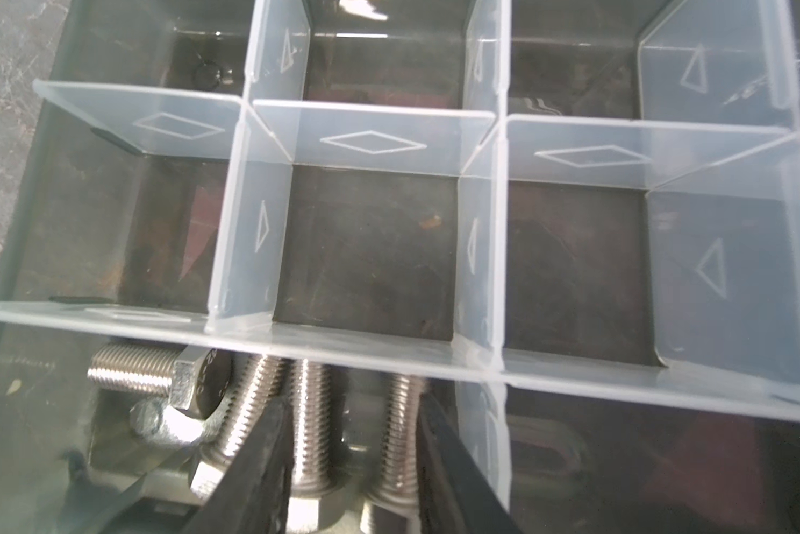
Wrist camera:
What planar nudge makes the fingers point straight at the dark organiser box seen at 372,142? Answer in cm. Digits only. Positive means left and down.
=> -1, -5
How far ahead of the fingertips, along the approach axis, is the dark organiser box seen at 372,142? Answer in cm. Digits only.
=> 6
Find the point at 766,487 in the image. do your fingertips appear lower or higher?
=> higher
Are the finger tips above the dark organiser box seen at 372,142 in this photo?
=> no
